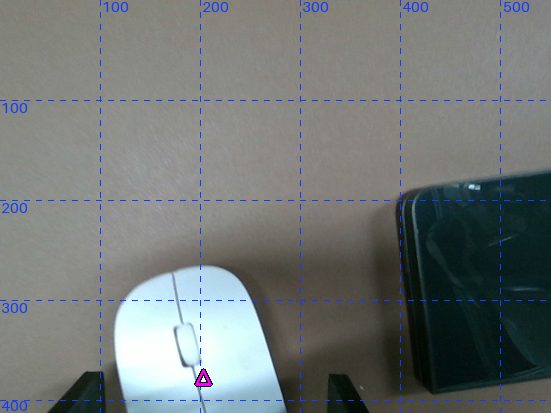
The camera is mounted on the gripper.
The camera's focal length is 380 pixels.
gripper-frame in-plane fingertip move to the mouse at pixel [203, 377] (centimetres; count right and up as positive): -0.3, 1.5
